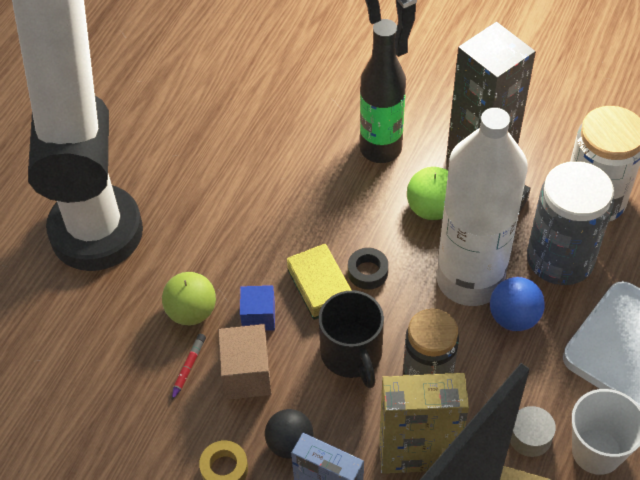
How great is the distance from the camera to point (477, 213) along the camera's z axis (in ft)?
4.240

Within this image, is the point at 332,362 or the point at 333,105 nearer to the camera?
the point at 332,362

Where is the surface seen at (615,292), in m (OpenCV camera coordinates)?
(0.377, 0.067, 1.456)

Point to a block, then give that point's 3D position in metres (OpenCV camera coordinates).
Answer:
[257,306], at (-0.077, 0.082, 1.411)

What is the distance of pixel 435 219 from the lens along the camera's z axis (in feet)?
4.947

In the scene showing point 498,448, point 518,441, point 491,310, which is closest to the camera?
point 498,448

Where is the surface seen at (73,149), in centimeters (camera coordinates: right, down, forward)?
(-28.4, -10.4, 131.8)

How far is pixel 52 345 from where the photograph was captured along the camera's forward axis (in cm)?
143.3

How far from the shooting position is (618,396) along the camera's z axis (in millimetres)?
1294

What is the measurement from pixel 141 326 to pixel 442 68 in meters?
0.597

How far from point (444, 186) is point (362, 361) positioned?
0.923ft

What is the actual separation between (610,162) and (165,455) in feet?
2.129

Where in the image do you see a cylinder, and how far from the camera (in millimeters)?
(533, 431), 1318 millimeters

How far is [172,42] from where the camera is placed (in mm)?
1731

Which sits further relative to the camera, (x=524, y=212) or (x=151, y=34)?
(x=151, y=34)

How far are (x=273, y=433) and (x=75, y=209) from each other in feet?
1.249

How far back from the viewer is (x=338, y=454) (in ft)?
4.089

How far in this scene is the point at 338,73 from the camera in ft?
5.536

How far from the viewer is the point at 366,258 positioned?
148.7 cm
